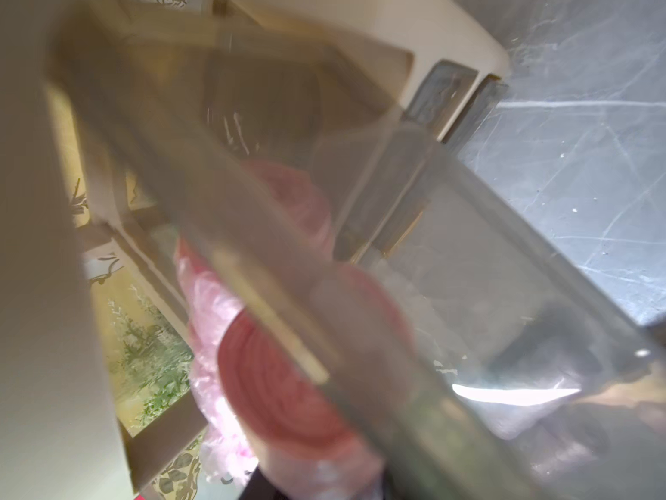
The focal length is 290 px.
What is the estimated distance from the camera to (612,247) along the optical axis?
0.614ft

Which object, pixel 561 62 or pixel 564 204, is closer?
pixel 561 62

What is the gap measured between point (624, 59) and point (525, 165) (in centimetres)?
6.4

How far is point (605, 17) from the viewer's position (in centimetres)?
15.5

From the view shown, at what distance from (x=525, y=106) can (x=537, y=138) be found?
21 millimetres

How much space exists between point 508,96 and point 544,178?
5.6 centimetres

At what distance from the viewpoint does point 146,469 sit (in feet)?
0.45

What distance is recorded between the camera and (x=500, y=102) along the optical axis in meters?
0.19

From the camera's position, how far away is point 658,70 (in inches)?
5.97

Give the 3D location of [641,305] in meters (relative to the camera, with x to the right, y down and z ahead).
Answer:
(0.201, 0.034, 0.190)

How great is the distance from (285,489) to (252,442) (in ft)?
0.04

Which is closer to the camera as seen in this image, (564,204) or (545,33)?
(545,33)

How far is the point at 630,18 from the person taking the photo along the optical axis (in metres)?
0.15

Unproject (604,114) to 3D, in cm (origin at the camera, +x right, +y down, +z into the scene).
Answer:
(15.7, -7.3, 16.8)

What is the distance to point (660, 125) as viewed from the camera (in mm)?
158

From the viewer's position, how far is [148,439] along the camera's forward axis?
0.15 m

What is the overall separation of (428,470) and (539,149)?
0.20 meters

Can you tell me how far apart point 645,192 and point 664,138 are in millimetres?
28

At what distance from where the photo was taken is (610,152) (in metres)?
0.17

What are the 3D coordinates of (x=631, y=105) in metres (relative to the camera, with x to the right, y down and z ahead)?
(0.165, -0.075, 0.161)
